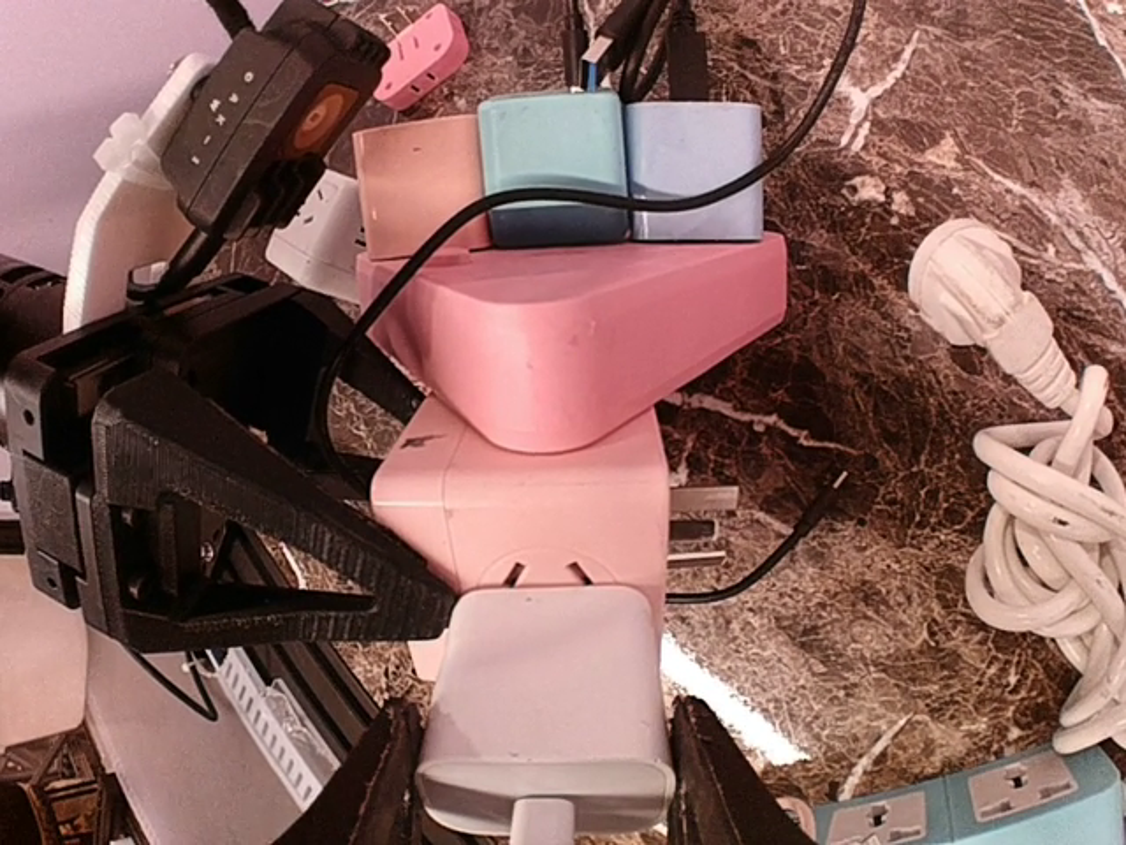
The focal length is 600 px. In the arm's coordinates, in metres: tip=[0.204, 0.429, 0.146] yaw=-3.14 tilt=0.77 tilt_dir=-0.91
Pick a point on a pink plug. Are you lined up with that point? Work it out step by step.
Pink plug: pixel (431, 48)
Going straight down, the gripper lands at: (548, 729)
Gap right in the picture ~ -0.145 m
Gap up in the picture ~ 0.297 m
Picture right, in the arm's axes = (cos(yaw), sin(yaw)) = (cos(-3.14), sin(-3.14)) = (-1.000, -0.002)
Picture up, in the arm's axes = (-sin(yaw), cos(yaw)) = (0.002, -1.000)
Move = gap right * picture right + gap up * picture up = -0.145 * (-1.000, -0.002) + 0.297 * (0.002, -1.000) = (0.146, -0.297) m
Goal = tip + move = (0.204, 0.429) + (0.146, -0.297) = (0.350, 0.132) m
Distance to move = sqrt(0.146**2 + (-0.297)**2) = 0.331 m
Lined up (within 0.02 m)? 0.331 >= 0.02, so no
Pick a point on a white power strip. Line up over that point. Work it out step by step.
White power strip: pixel (275, 720)
Going straight down, the gripper lands at: (548, 729)
Gap right in the picture ~ -0.290 m
Gap up in the picture ~ -0.108 m
Picture right, in the arm's axes = (cos(yaw), sin(yaw)) = (cos(-3.14), sin(-3.14)) = (-1.000, -0.002)
Picture up, in the arm's axes = (-sin(yaw), cos(yaw)) = (0.002, -1.000)
Move = gap right * picture right + gap up * picture up = -0.290 * (-1.000, -0.002) + (-0.108) * (0.002, -1.000) = (0.290, 0.109) m
Goal = tip + move = (0.204, 0.429) + (0.290, 0.109) = (0.494, 0.538) m
Distance to move = sqrt(0.290**2 + 0.109**2) = 0.310 m
Lined up already (within 0.02 m)? 0.310 >= 0.02, so no
